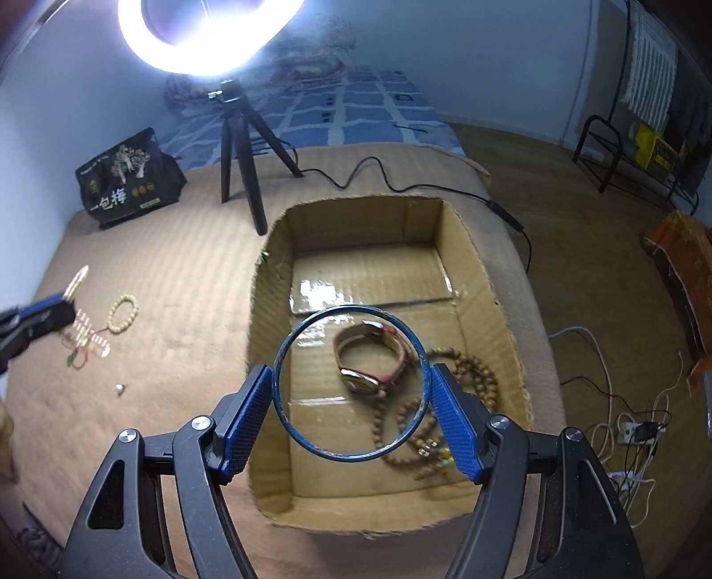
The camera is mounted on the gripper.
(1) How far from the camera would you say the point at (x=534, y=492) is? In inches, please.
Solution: ~5.8 inches
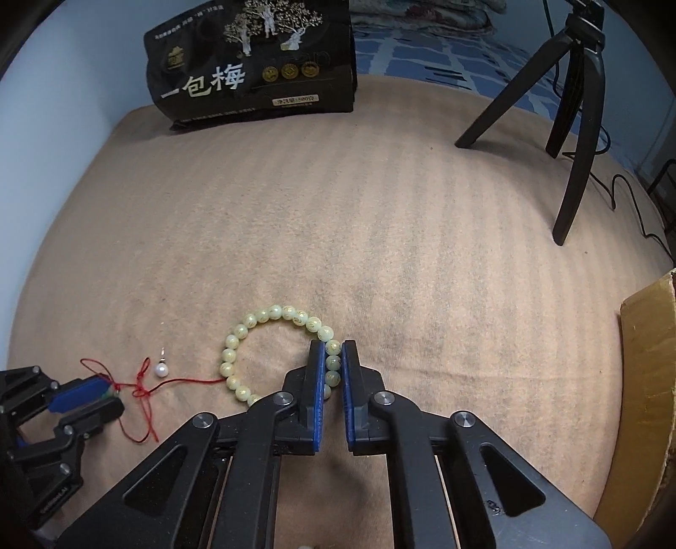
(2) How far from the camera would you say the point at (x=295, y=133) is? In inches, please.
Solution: ~8.2 inches
